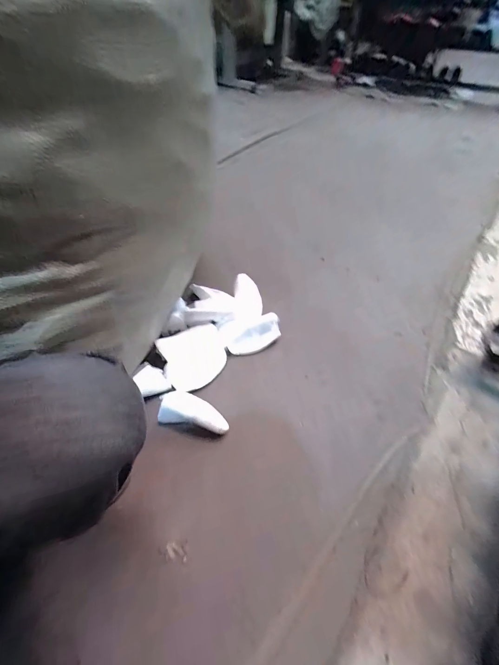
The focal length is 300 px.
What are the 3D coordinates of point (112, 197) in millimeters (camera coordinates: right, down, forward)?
(-193, -191, 426)

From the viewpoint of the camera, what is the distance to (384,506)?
1.878ft

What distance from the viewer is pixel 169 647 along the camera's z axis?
1.472 ft

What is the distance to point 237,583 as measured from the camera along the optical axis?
505 millimetres

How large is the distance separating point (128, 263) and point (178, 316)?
0.287 m

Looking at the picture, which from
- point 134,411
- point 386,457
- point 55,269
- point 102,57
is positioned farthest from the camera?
point 386,457

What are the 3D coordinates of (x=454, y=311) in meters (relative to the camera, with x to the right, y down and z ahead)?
(0.631, -0.064, 0.933)

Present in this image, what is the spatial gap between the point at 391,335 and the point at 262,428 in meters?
0.478

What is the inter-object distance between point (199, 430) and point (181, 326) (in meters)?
0.283

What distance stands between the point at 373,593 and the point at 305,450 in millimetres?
244

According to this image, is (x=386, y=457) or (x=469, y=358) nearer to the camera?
(x=386, y=457)

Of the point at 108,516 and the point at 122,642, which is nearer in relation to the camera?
the point at 122,642

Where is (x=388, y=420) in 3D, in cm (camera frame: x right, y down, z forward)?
(31.3, 19.8, 68.2)

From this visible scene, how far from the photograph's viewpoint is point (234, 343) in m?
0.788

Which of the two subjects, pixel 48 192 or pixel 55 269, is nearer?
pixel 48 192

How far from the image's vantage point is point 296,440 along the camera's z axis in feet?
2.139

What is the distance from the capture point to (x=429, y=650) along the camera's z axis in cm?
45.6

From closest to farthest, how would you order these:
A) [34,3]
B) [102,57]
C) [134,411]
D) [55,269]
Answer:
[134,411] → [34,3] → [102,57] → [55,269]

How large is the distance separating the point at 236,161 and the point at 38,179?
175.6 cm

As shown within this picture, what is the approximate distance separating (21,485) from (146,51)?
19.68 inches

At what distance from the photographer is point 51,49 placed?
306 millimetres

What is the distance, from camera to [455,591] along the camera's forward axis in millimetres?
500

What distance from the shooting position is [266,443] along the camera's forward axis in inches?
25.61
